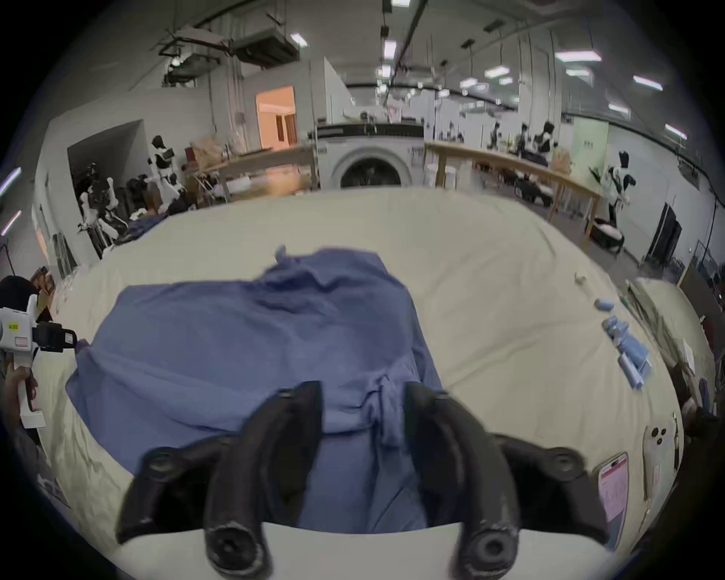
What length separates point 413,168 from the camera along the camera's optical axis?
104.5cm

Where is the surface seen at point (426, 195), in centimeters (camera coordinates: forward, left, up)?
(64.7, -21.2, 31.2)

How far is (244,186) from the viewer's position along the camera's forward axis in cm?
312.5

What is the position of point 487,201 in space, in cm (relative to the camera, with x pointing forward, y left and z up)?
(63.6, -44.1, 31.2)

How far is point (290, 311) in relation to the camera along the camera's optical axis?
0.255 metres

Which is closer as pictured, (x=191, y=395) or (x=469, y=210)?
(x=191, y=395)

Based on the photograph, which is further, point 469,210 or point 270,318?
point 469,210

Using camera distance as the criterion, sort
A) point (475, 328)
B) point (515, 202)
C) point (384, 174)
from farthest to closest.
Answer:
point (384, 174) > point (515, 202) > point (475, 328)

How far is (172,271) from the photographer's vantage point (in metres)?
0.367

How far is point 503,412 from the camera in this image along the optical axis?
15.9 cm

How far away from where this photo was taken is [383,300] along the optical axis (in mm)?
242

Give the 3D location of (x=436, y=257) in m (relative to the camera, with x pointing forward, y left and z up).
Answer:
(0.360, -0.130, 0.058)

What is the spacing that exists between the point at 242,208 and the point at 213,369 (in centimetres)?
67.2

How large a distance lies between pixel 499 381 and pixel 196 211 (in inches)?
46.98

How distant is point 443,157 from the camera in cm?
99.2

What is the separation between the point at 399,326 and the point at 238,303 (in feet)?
0.712

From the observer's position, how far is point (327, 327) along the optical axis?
235 mm

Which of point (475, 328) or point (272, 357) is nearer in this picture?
point (272, 357)

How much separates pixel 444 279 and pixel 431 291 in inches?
1.55

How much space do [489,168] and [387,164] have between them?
546.6 cm

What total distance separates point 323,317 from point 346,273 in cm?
6.2

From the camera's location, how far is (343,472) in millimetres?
128

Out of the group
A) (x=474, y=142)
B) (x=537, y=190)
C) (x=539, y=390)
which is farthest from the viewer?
(x=474, y=142)
